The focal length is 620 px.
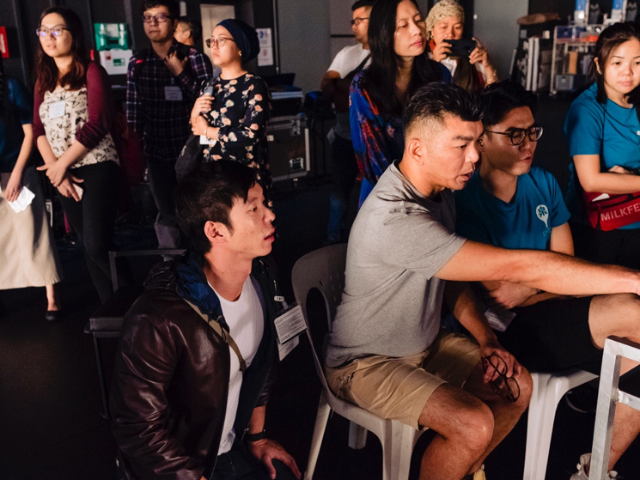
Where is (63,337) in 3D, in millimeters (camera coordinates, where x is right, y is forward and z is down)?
(-1227, 2974, 467)

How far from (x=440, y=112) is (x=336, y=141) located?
238 cm

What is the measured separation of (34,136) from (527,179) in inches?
86.1

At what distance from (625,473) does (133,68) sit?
9.09 feet

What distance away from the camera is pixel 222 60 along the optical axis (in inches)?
104

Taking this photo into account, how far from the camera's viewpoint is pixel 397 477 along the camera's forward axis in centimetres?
156

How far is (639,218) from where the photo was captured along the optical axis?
86.4 inches

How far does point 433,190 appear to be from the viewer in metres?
1.65

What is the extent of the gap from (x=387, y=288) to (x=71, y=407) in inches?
58.3

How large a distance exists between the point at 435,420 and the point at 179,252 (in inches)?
40.1

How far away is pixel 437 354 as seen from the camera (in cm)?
176

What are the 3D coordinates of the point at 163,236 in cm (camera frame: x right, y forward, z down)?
(-87, 347, -2)

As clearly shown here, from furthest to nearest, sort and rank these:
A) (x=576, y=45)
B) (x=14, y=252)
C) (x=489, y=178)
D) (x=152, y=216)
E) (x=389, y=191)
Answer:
(x=576, y=45) → (x=152, y=216) → (x=14, y=252) → (x=489, y=178) → (x=389, y=191)

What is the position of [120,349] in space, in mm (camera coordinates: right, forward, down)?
(-405, 1265, 221)

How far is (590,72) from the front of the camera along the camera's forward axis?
2.35 meters

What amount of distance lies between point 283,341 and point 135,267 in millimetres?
2559

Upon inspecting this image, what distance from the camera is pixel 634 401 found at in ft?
3.80

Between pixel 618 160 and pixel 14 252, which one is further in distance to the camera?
pixel 14 252

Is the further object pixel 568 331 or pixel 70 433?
pixel 70 433

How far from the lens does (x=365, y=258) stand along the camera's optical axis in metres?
1.57

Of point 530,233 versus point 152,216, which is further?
point 152,216

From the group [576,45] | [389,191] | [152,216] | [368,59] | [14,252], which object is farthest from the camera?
[576,45]

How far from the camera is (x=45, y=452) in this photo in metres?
2.11
